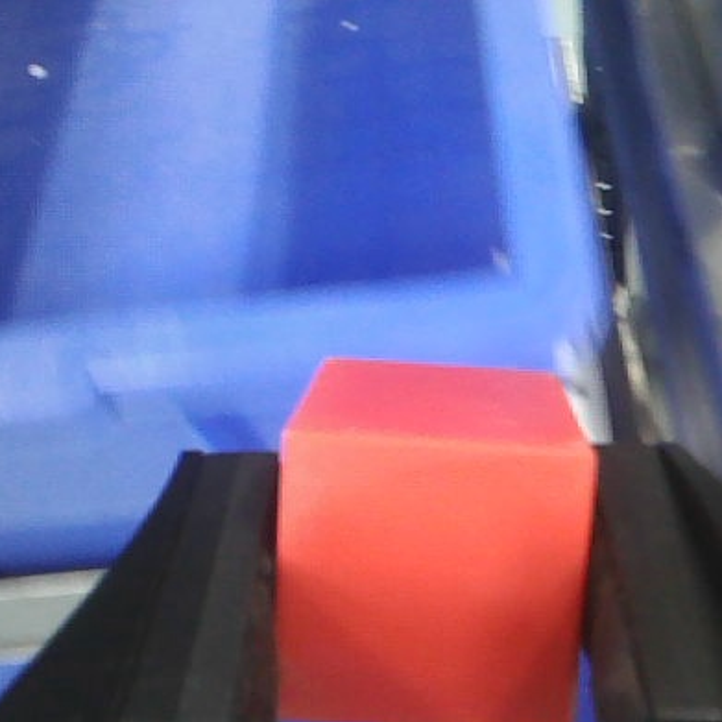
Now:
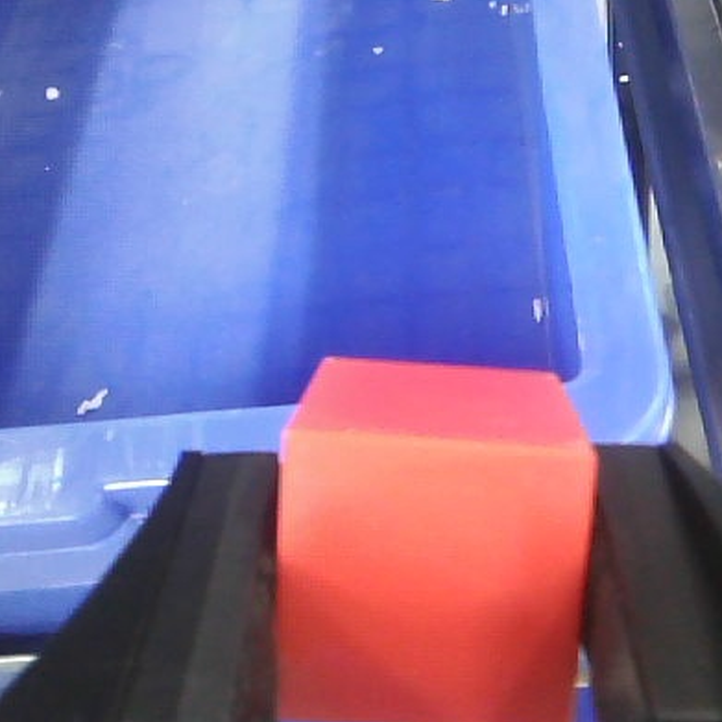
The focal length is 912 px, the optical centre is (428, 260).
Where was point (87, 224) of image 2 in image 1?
[74, 193]
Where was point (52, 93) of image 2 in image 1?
[37, 71]
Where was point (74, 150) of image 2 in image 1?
[60, 124]
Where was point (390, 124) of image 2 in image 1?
[363, 95]
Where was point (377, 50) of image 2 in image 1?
[350, 27]
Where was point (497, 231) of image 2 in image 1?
[464, 192]
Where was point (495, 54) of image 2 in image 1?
[462, 28]
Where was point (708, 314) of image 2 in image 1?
[663, 268]
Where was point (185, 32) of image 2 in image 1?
[165, 12]
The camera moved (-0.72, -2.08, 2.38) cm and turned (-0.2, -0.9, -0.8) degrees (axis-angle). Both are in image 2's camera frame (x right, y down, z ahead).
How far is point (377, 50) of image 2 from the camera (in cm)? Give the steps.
Match in image 1: (350, 27)
Lens distortion: small
Corrected for the turn = (350, 27) rotated by (0.2, 0.9, 0.8) degrees = (368, 23)
Parallax in y = 23 − 50 = -27 px
Pixels from centre = 23 − 260 = -237 px
Depth = (focal length × move down − pixels from centre × move ahead) / parallax = (912 × (-2.08) − (-237) × 2.38) / (-27) = (-1896.96 − (-564.06)) / (-27) = -1332.9 / (-27) = 49.4 cm
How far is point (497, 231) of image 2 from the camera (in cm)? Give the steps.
Match in image 1: (464, 192)
Lens distortion: small
Corrected for the turn = (464, 192) rotated by (0.2, 0.9, 0.8) degrees = (479, 189)
Parallax in y = 189 − 231 = -42 px
Pixels from centre = 189 − 260 = -71 px
Depth = (focal length × move down − pixels from centre × move ahead) / parallax = (912 × (-2.08) − (-71) × 2.38) / (-42) = (-1896.96 − (-168.98)) / (-42) = -1727.98 / (-42) = 41.1 cm
